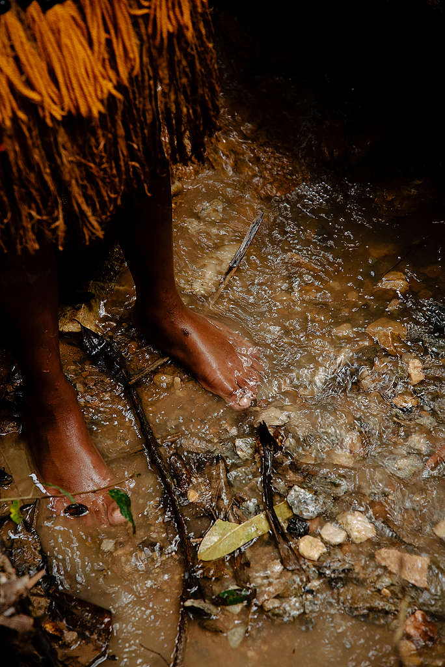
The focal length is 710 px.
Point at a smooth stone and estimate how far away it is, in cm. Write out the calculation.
Location: (405, 565)
Edge pixels: (376, 552), (426, 576)
Apparent size = sqrt((426 - 376)^2 + (576 - 552)^2) = 55 px
Physical size ≈ 8.2 cm
Distance = focal length * physical size / apparent size = 710 * 8.2 / 55 = 105.9 cm
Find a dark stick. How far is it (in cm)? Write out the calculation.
Location: (153, 458)
Edge pixels: (86, 327), (183, 661)
Apparent size = sqrt((183 - 86)^2 + (661 - 327)^2) = 348 px
Physical size ≈ 59.0 cm
Distance = focal length * physical size / apparent size = 710 * 59.0 / 348 = 120.4 cm
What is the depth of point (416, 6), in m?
1.475
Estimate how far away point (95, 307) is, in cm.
145.1
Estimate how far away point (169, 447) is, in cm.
121.6
